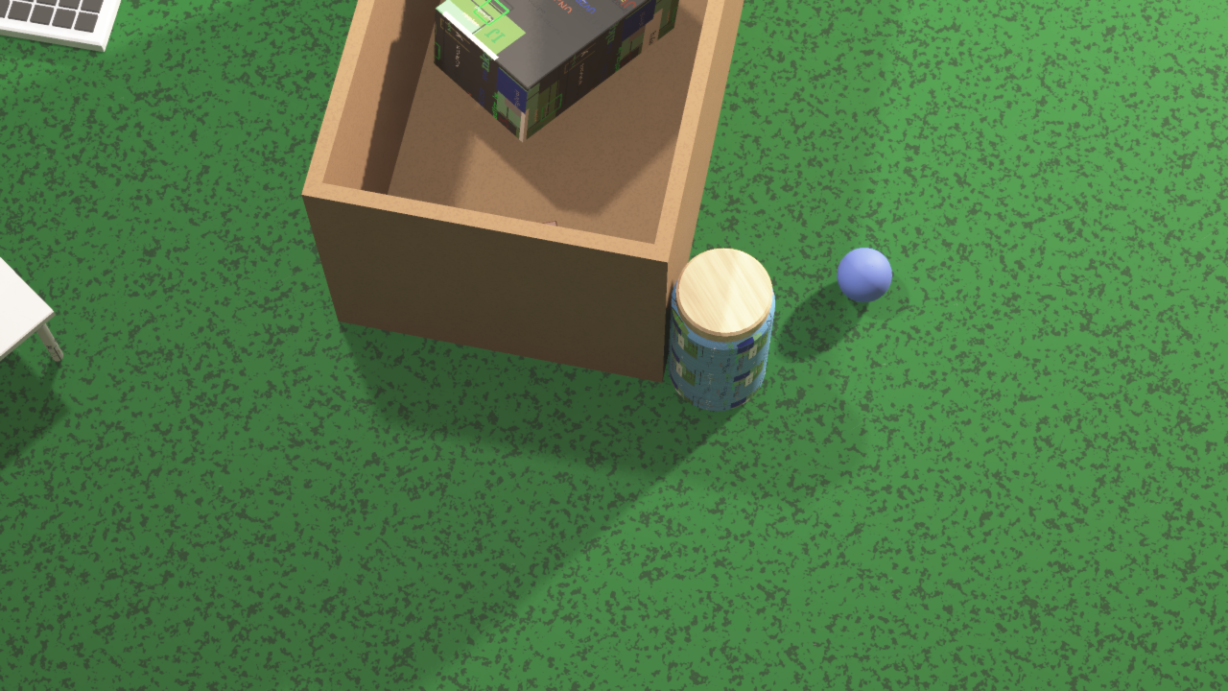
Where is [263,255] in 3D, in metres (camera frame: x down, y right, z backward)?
(-0.071, -0.279, -1.788)

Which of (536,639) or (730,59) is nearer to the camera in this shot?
(536,639)

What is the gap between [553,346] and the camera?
172.3 centimetres

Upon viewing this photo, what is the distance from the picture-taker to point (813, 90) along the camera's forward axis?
6.053ft

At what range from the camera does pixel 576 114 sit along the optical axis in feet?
6.015

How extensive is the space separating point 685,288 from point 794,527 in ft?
0.705

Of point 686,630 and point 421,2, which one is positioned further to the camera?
point 421,2

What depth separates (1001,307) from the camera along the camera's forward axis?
1768mm

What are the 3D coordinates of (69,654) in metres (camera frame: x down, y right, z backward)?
(0.228, -0.403, -1.660)

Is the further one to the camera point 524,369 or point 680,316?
point 524,369

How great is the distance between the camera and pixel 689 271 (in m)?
1.620

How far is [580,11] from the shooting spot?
67.39 inches

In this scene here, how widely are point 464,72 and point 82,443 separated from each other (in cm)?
41.0

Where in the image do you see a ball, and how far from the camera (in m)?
(864,274), 1.735 m

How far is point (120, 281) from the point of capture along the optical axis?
1779 mm

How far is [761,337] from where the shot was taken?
162.5 cm

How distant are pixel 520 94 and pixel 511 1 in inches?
3.08

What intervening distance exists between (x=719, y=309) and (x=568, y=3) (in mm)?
281
